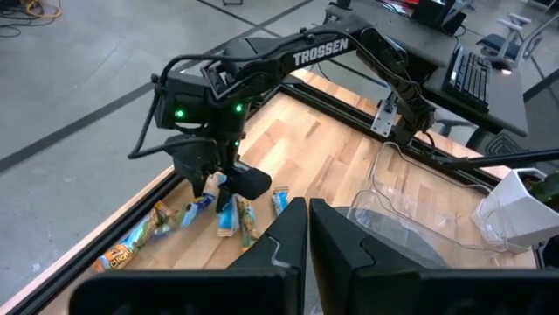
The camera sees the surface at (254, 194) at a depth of 17.0 inches.
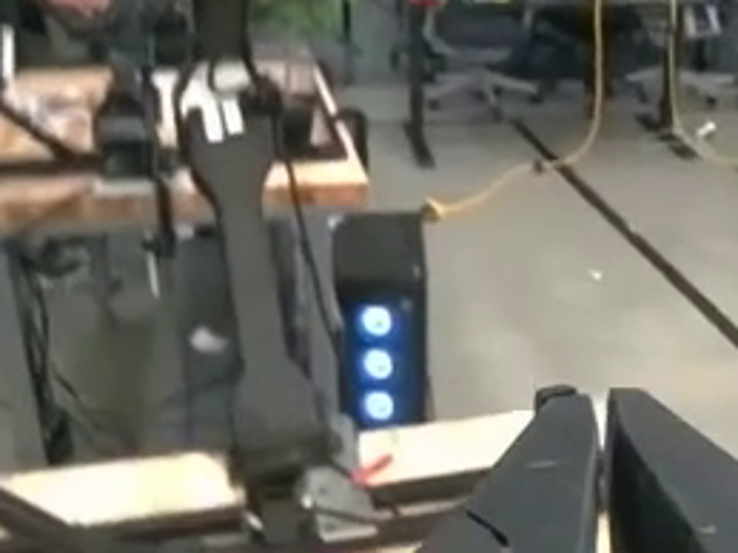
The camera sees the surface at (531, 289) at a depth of 131.2 inches.
